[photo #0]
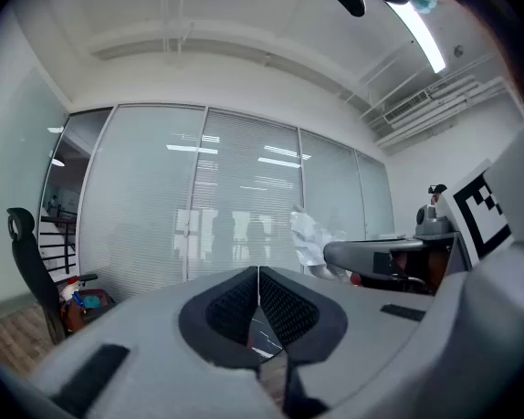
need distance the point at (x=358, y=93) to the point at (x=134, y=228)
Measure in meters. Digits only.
3.67
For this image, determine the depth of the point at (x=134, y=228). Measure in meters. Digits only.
0.86
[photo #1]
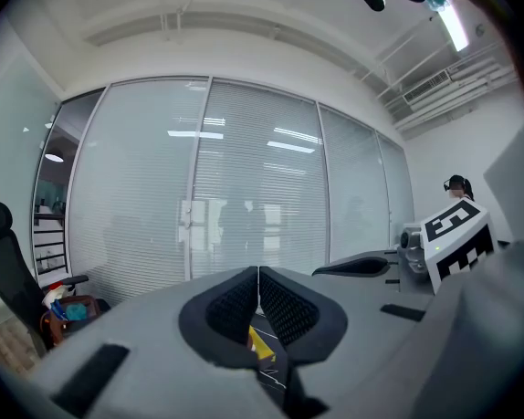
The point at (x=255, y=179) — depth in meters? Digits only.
0.95
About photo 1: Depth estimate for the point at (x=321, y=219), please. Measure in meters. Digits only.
1.10
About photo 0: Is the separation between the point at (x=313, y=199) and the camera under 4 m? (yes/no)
yes
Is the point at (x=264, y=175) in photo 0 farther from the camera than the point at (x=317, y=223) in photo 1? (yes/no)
yes
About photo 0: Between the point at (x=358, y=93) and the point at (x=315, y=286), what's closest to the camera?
point at (x=315, y=286)
